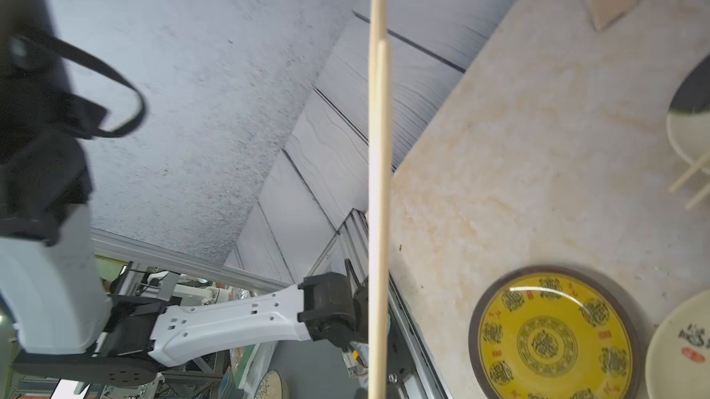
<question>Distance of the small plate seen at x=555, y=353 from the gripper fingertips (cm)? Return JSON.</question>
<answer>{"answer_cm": 24.8}</answer>
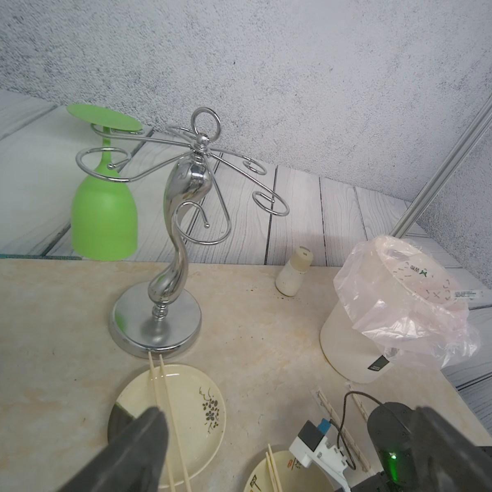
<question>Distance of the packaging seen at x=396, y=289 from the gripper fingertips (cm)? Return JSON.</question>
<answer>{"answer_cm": 39.2}</answer>
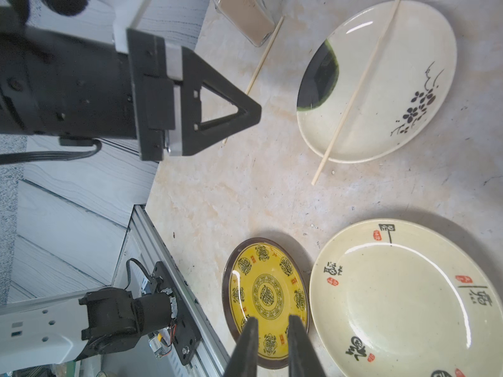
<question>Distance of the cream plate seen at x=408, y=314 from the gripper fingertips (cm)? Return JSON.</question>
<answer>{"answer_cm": 16.1}</answer>
